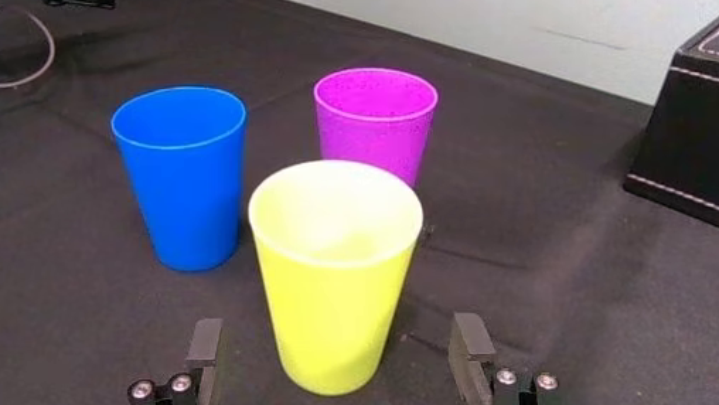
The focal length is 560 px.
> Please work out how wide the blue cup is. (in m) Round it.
0.05 m.
